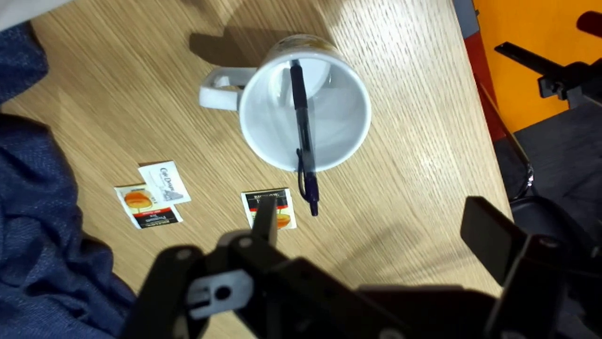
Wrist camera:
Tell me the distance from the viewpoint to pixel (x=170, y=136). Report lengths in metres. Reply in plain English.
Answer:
It's roughly 0.343 metres from the lens.
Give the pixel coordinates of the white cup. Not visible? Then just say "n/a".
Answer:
(x=345, y=118)
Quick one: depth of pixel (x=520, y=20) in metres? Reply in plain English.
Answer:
0.923 metres.
